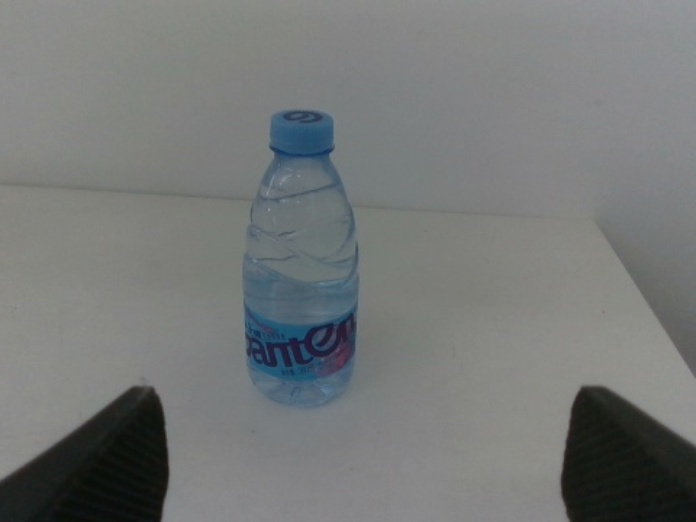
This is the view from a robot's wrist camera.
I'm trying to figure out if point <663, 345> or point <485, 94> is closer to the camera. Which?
point <663, 345>

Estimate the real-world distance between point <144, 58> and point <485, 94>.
approximately 307 millimeters

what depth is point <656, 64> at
approximately 574 millimeters

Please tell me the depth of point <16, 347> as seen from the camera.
approximately 415 millimeters

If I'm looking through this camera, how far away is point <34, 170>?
approximately 642 millimeters

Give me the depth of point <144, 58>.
approximately 586 millimeters

